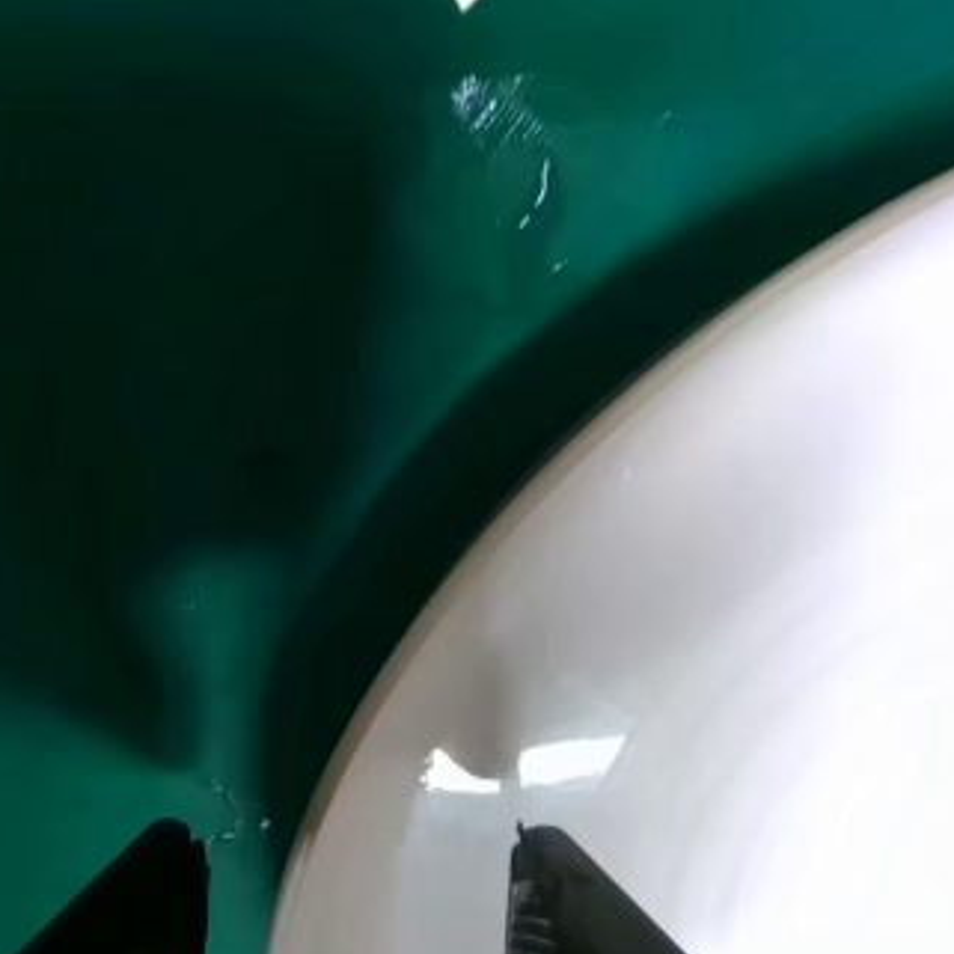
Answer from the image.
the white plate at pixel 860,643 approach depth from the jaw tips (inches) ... 0.8
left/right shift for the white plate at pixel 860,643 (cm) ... right: 5.6
